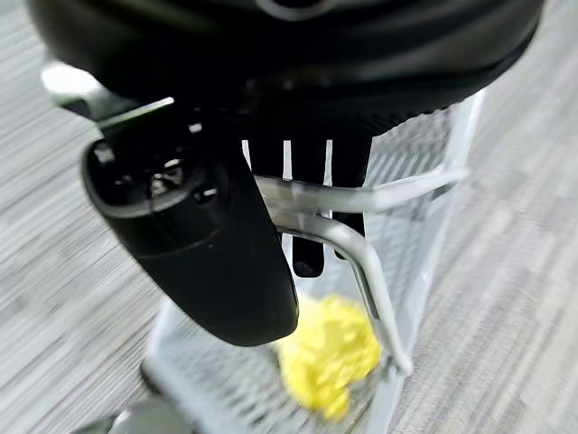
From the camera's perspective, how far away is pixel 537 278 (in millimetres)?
653

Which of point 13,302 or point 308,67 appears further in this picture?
point 13,302

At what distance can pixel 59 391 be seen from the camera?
0.516 m

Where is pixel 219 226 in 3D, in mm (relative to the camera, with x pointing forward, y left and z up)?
(60, 15, 0)

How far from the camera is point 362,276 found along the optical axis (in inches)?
4.78

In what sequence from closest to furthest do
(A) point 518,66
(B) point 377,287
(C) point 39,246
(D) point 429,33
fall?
(D) point 429,33
(B) point 377,287
(C) point 39,246
(A) point 518,66

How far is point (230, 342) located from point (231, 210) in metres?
0.044

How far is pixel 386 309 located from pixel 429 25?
0.124 meters

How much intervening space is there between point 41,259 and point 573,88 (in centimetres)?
161.2

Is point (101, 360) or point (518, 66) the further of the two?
point (518, 66)

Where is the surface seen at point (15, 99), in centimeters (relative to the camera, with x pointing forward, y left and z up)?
(74.3, 75.3, 34.3)

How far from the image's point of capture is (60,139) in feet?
2.326

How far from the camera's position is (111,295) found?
583mm

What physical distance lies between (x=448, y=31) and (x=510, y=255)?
0.818 m

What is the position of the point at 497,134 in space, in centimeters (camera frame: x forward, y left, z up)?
(79.2, -60.9, 26.1)

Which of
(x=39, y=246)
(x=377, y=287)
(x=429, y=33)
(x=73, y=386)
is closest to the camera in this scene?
(x=429, y=33)

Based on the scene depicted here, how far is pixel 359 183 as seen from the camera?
11.1cm

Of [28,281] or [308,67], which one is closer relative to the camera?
[308,67]

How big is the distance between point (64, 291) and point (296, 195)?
2.282 feet

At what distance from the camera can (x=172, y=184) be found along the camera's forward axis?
55 millimetres

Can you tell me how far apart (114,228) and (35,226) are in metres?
0.787

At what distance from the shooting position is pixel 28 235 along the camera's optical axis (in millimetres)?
616

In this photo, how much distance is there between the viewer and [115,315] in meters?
0.570
